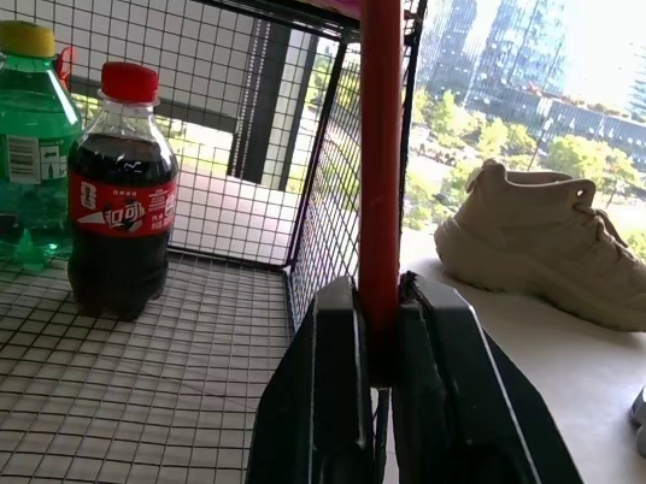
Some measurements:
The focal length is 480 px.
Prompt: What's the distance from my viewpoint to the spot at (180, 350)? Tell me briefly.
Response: 11 inches or so.

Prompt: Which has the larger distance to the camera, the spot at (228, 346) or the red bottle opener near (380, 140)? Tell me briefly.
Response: The spot at (228, 346) is further away.

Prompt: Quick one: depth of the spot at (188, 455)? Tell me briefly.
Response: Somewhere near 9 inches.

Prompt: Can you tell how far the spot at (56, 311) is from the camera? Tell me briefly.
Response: Close to 12 inches.

